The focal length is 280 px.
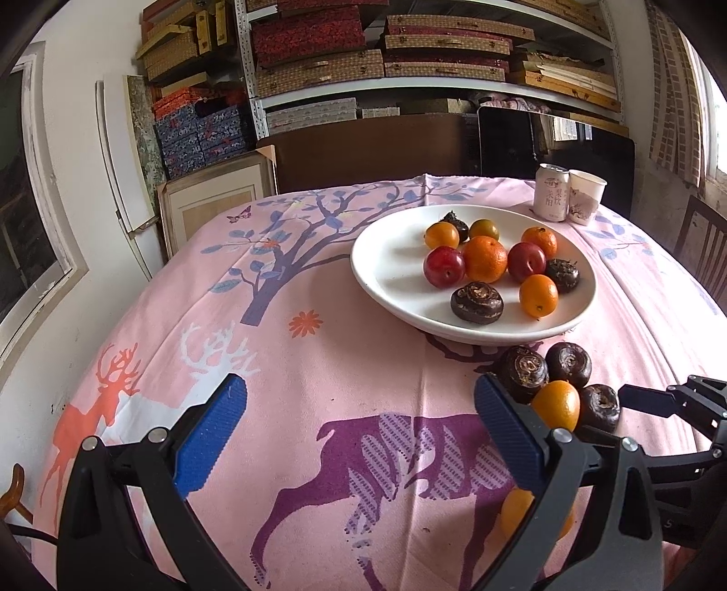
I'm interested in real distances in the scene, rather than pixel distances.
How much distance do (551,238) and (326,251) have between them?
272 mm

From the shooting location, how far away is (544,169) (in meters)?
0.344

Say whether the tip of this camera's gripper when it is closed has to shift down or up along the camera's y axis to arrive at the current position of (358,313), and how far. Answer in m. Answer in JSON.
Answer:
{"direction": "up", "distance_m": 0.022}

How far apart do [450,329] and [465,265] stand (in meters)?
0.093

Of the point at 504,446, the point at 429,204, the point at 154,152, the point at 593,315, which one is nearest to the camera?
the point at 504,446

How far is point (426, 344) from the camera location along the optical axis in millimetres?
213

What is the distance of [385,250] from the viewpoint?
1.010 feet

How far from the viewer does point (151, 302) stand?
300mm

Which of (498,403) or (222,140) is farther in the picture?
(222,140)

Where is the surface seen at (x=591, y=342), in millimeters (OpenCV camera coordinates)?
(206, 38, 184)

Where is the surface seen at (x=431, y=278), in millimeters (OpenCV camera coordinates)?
(64, -18, 244)

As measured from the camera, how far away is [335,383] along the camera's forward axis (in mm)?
196

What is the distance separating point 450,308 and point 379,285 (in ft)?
0.221

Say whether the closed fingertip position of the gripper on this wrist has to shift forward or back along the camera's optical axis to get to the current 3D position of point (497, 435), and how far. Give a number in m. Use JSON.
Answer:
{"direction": "back", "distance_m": 0.046}

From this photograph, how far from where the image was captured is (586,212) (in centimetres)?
33.6

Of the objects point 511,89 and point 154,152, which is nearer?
point 511,89

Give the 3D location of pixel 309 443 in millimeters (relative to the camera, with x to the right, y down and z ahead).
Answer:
(-32, 92, 160)

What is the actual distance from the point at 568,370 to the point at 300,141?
1.192 m

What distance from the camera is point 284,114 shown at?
3.249ft

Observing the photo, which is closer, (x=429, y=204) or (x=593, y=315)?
(x=593, y=315)

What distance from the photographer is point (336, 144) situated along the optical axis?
1.027 meters

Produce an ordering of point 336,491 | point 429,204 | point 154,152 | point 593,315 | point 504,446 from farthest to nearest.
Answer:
1. point 154,152
2. point 429,204
3. point 593,315
4. point 336,491
5. point 504,446

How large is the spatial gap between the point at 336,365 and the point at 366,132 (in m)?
1.074

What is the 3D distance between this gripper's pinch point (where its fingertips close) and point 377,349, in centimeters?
8.8

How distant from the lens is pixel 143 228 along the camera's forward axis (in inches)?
40.67

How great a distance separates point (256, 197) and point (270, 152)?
20.0 centimetres

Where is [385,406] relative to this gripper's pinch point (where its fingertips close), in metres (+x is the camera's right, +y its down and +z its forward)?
(0.017, 0.037, 0.046)
